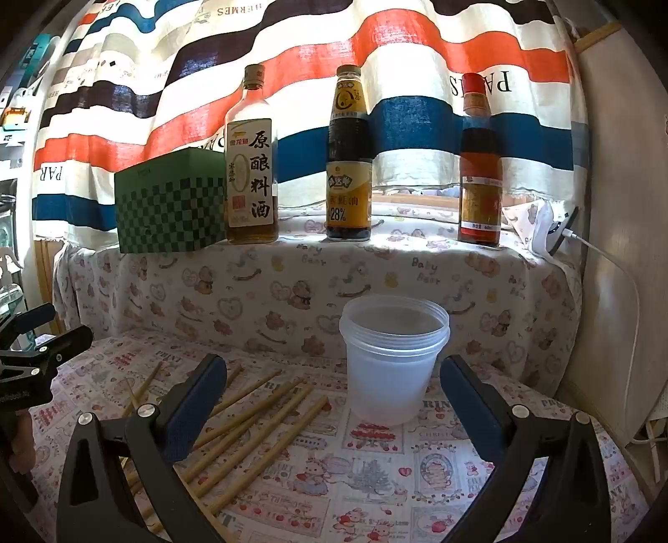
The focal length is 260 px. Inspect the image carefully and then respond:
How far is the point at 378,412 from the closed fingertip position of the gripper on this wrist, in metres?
0.121

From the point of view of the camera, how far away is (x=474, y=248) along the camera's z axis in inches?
10.95

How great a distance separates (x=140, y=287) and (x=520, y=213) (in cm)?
62.2

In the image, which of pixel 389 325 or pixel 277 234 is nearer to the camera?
pixel 389 325

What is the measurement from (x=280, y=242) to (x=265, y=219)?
1.45 inches

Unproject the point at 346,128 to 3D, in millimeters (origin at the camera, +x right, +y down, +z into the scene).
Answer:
(15, -189, 276)

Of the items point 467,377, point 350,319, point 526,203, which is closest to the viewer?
point 467,377

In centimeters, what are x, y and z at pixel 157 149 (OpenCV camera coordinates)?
(-31.7, -23.7, 33.2)

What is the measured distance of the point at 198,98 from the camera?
30.2 cm

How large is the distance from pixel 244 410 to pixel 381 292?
19.9cm

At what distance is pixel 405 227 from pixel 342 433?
296mm

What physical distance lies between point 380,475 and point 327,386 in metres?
0.128

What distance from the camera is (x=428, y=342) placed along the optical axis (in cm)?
18.0

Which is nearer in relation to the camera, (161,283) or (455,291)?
(455,291)

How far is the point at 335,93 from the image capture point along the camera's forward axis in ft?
0.882

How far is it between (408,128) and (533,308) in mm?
269

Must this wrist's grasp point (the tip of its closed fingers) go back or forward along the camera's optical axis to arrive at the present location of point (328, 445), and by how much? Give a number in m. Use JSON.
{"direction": "forward", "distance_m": 0.061}

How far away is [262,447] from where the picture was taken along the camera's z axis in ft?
0.600

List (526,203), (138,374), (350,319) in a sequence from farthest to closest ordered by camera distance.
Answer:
1. (526,203)
2. (138,374)
3. (350,319)

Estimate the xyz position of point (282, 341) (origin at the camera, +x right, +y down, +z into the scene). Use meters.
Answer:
(-0.067, 0.078, 0.326)

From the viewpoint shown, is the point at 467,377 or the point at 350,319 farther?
the point at 350,319

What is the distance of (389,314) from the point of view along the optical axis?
10.07 inches

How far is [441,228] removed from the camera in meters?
0.365

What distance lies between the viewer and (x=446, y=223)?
36.9cm

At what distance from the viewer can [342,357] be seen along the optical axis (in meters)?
0.324

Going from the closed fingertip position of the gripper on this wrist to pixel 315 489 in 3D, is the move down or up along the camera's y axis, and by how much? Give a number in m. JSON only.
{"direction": "down", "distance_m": 0.119}

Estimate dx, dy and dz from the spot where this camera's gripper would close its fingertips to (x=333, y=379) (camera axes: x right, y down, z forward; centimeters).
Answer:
(-0.2, 7.8, 15.6)
